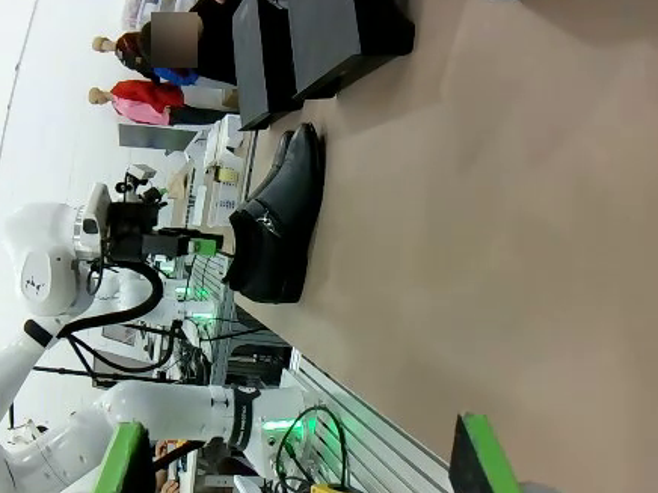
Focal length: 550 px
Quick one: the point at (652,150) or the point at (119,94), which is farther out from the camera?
the point at (119,94)
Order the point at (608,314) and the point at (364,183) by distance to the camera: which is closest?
the point at (608,314)
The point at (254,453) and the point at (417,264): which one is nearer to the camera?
the point at (417,264)
